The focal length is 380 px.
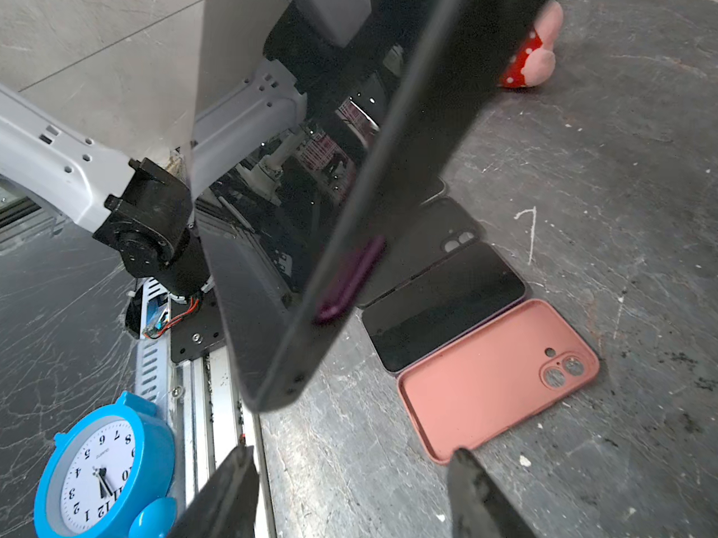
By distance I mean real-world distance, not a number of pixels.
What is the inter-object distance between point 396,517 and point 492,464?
0.080 m

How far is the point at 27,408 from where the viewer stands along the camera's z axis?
43.6 centimetres

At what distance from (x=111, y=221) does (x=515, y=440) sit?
379 mm

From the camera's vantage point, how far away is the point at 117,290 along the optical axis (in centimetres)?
50.2

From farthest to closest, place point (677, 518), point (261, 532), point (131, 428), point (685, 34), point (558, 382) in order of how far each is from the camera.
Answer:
point (685, 34), point (131, 428), point (558, 382), point (677, 518), point (261, 532)

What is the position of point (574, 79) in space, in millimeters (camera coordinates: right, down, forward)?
(281, -232, 483)

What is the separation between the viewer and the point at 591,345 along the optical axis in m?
0.312

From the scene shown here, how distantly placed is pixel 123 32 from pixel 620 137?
67.0 cm

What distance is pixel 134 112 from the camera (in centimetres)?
60.4

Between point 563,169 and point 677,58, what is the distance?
0.217 m

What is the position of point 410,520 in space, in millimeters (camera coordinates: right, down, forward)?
(37, 171, 285)

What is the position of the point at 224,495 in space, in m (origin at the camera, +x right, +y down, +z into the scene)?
(-0.026, 0.040, 0.073)

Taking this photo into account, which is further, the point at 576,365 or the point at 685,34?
the point at 685,34

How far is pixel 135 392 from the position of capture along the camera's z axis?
408mm

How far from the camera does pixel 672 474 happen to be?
10.15 inches

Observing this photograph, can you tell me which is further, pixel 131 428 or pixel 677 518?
pixel 131 428

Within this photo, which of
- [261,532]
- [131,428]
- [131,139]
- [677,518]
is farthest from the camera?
[131,139]

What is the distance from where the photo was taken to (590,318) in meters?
0.323

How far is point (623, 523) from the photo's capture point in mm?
252

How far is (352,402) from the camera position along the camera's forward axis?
0.343 metres

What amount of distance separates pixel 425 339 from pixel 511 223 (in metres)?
0.150

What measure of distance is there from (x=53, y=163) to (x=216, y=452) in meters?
0.272
